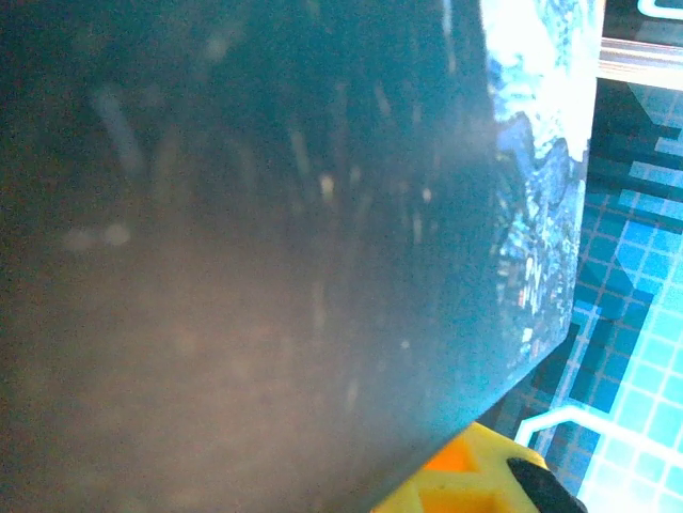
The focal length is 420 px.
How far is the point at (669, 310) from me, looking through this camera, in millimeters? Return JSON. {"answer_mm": 555}
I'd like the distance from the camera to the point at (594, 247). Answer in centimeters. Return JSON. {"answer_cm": 59.6}
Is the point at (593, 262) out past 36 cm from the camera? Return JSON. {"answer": true}
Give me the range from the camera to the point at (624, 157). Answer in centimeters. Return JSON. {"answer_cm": 59.6}
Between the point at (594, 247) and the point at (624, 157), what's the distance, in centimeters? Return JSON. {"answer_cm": 13.7}
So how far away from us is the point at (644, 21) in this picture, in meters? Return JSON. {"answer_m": 0.542}
